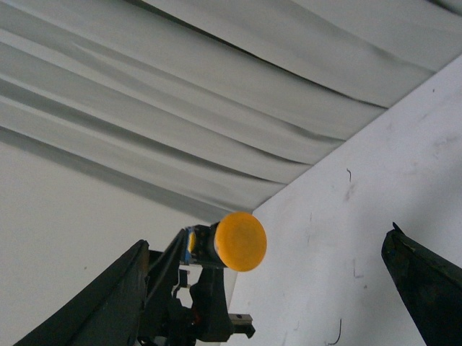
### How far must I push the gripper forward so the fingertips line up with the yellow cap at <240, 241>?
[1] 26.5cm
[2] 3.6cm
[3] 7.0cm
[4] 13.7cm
[3]

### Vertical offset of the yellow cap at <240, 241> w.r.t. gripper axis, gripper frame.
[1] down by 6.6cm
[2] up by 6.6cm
[1]

